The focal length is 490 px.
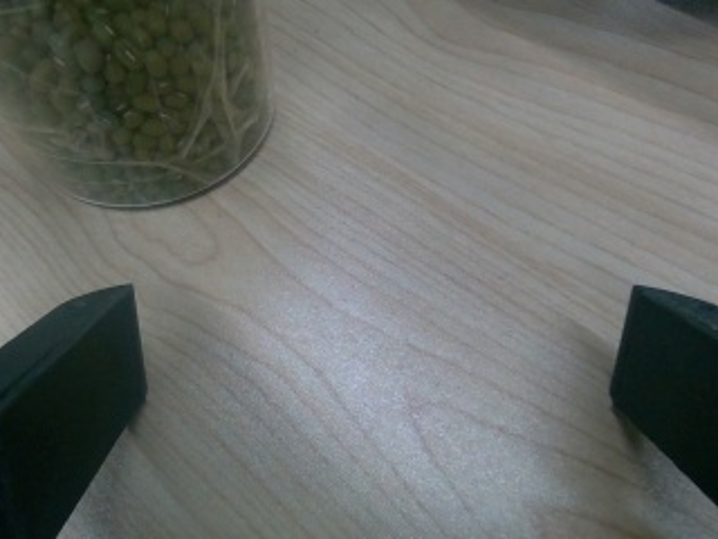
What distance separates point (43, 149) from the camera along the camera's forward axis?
0.123 meters

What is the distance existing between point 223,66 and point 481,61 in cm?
8.8

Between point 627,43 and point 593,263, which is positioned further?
point 627,43

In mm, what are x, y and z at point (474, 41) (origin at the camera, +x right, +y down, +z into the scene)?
(39, -78, 169)

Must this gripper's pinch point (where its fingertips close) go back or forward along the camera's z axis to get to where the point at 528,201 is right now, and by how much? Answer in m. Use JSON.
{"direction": "forward", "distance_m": 0.024}

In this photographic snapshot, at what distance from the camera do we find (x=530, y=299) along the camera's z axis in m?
0.121

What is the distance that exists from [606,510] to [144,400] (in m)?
0.102

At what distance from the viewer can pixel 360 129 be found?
0.153 m

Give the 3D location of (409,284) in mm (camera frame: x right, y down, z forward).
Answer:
(13, 4, 127)

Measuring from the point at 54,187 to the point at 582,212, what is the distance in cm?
15.2

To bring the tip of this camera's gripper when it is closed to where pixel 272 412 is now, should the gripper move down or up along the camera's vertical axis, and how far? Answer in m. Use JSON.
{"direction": "down", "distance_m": 0.026}

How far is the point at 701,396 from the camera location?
7.4cm

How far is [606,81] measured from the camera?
0.159 m

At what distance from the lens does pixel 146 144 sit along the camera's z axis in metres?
0.122

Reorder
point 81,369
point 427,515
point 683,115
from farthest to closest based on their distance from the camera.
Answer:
point 683,115 → point 427,515 → point 81,369

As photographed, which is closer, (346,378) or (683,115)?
(346,378)

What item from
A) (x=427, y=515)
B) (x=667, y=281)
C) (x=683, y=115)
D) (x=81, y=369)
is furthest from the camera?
(x=683, y=115)

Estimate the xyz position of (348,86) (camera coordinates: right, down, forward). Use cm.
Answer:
(-0.4, -6.0, 16.1)

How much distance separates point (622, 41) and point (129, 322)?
0.587 feet

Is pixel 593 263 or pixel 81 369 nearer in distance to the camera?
pixel 81 369

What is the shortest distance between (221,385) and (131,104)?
0.069m

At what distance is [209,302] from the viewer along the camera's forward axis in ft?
0.404

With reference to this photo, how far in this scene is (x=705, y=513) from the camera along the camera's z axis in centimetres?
10.1

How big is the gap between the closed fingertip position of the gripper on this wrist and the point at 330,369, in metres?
0.020

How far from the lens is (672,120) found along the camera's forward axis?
0.151m

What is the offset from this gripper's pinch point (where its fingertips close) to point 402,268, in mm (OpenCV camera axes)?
(8, -7, 16)

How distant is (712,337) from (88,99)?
0.419 ft
